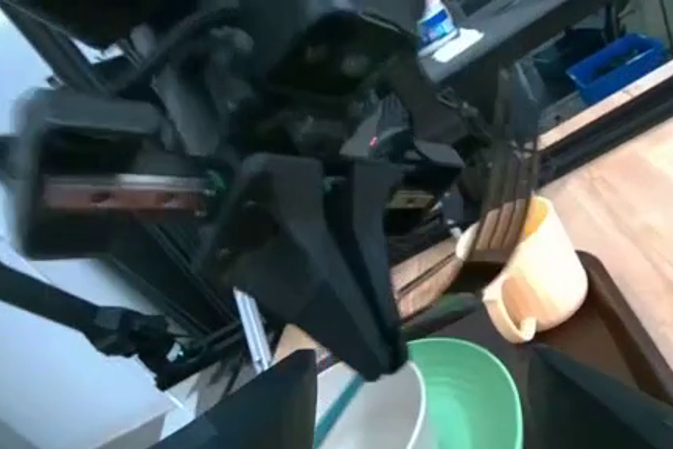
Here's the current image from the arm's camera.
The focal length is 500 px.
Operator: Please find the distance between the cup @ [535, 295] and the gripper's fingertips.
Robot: Distance is 31.3 cm.
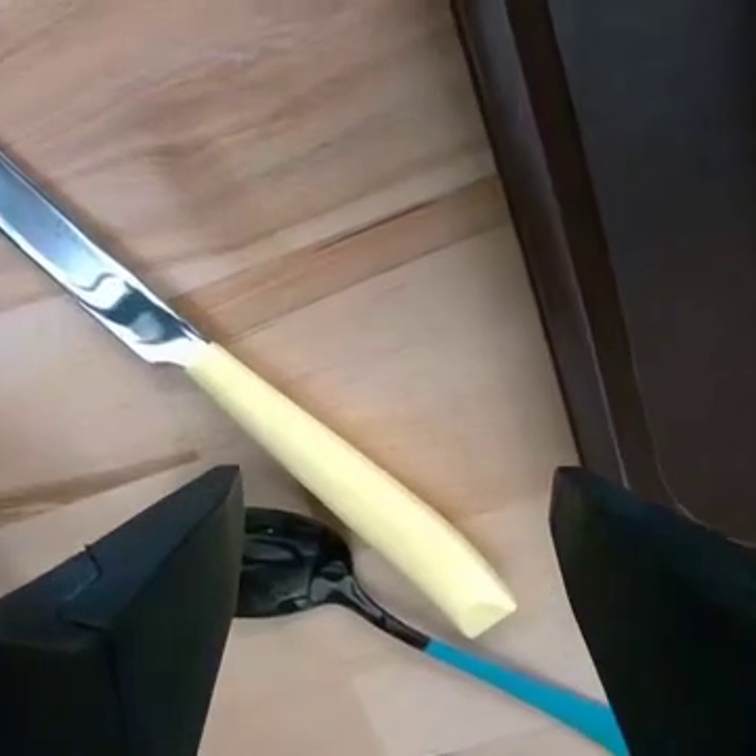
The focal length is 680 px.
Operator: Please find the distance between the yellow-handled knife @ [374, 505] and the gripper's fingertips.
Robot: Distance is 7.8 cm.
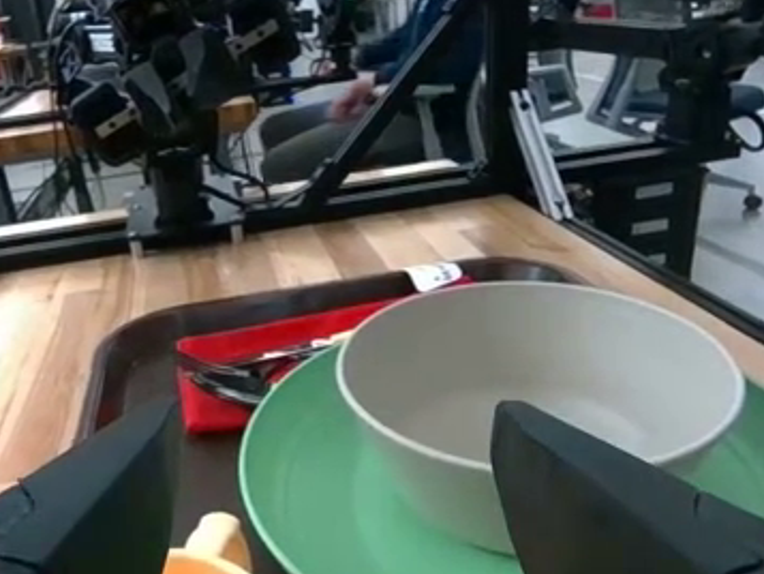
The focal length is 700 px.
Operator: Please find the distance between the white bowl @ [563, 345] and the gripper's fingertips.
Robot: Distance is 30.2 cm.
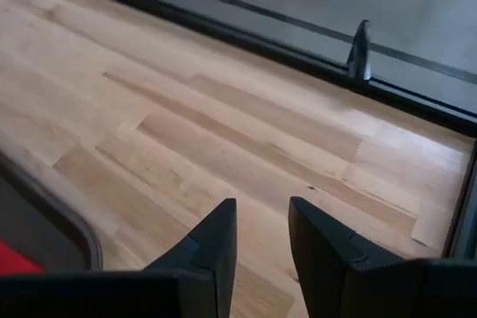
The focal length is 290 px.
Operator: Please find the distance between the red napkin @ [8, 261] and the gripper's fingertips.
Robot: Distance is 26.3 cm.
